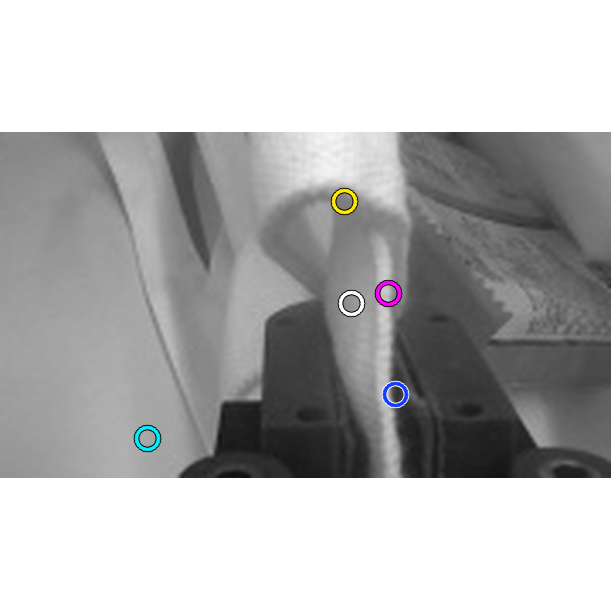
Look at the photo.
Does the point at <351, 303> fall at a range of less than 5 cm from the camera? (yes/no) No.
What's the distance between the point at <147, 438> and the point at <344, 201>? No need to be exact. 17 cm.
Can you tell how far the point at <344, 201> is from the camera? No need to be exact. 8 cm.
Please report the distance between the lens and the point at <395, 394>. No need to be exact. 9 cm.
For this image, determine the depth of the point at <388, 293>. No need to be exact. 9 cm.
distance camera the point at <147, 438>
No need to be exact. 23 cm.
